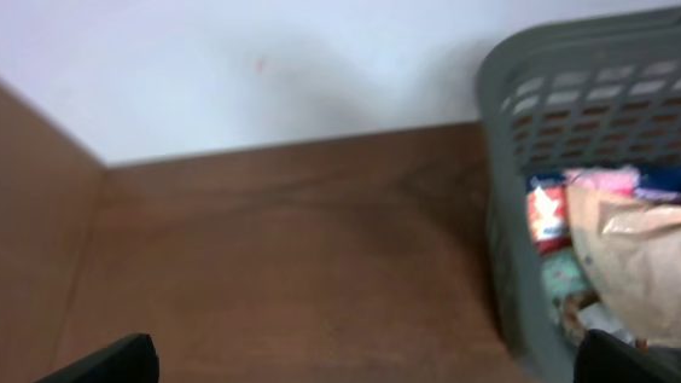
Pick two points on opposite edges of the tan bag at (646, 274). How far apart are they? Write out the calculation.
True size ≈ 13.3 cm
Edge pixels: (646, 202), (646, 337)
Size in the image = 337 - 202 = 135 px
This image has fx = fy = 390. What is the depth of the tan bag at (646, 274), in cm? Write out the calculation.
Distance from the camera = focal length * true size / size in the image = 390 * 13.3 / 135 = 38.4 cm
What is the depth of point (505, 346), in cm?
47.6
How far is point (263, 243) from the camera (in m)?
0.593
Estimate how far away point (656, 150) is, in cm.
41.9
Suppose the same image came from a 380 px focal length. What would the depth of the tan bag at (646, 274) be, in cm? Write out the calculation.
Distance from the camera = focal length * true size / size in the image = 380 * 13.3 / 135 = 37.4 cm
